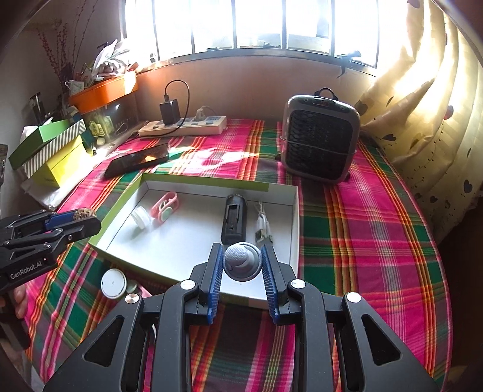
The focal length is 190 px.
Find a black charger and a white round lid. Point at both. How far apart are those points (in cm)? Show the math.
Black charger: at (234, 221), depth: about 21.3 cm
White round lid: at (113, 283), depth: about 14.5 cm
Difference across the image: about 13.7 cm
Depth difference = 21.3 - 14.5 = 6.8 cm
Total distance = sqrt(difference across the image^2 + depth difference^2) = sqrt(13.7^2 + 6.8^2) = 15.3 cm
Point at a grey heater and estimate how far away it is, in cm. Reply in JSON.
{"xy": [321, 139], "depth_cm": 23.6}
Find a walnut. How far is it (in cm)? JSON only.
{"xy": [84, 213], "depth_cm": 13.6}
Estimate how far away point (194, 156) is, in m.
0.358
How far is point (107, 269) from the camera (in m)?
0.188
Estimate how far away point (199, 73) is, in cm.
47.1
